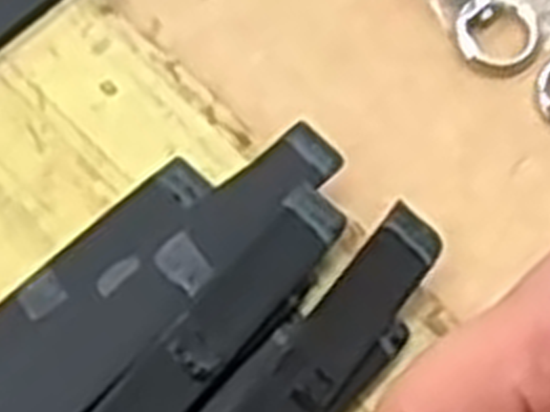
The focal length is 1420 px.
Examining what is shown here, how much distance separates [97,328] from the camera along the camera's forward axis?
1.047ft

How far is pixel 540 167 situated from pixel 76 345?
125mm

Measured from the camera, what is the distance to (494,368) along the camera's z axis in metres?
0.25

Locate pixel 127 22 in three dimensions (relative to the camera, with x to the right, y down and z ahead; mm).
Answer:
(-38, -47, 366)

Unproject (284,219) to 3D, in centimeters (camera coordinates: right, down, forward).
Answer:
(0.2, 0.3, 32.7)

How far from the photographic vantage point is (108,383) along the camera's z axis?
1.018ft

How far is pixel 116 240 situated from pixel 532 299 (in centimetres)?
11.4

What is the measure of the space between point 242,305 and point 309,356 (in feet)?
0.07

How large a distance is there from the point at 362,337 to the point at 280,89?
0.08 m

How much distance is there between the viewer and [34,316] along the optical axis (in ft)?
1.07

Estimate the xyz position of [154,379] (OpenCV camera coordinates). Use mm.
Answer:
(-26, 37, 310)

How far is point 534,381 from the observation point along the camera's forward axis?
0.824ft

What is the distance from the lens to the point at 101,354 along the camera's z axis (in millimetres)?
314

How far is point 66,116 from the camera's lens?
1.159ft

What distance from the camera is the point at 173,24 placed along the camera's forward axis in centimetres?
37.4

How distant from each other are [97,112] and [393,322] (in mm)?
92

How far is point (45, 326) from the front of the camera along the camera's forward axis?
12.75 inches
